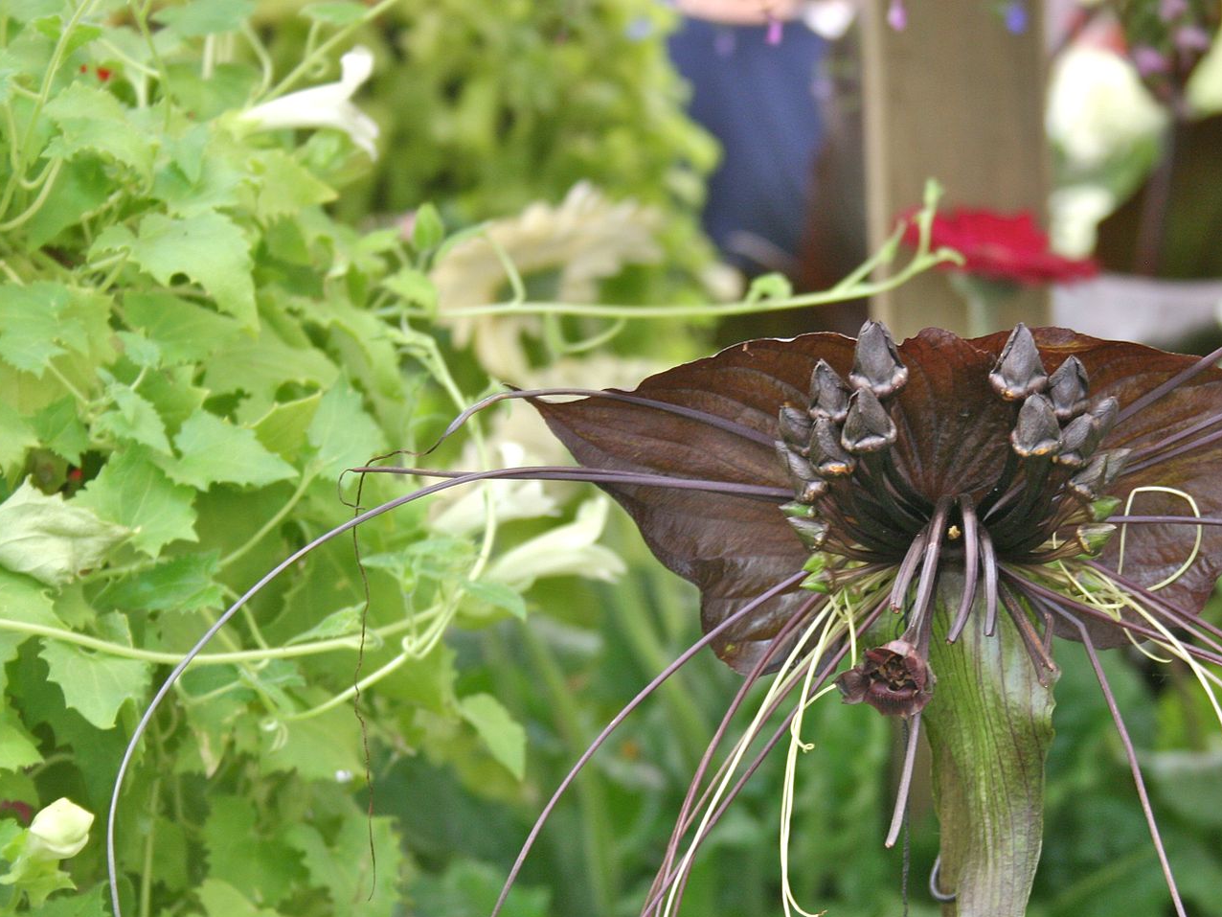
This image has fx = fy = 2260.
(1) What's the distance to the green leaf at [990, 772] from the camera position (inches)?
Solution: I'd say 21.8 in.
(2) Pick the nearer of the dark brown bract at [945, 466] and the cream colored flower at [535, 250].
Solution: The nearer one is the dark brown bract.
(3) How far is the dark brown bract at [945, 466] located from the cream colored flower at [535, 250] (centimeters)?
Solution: Best guess: 38.7 cm.
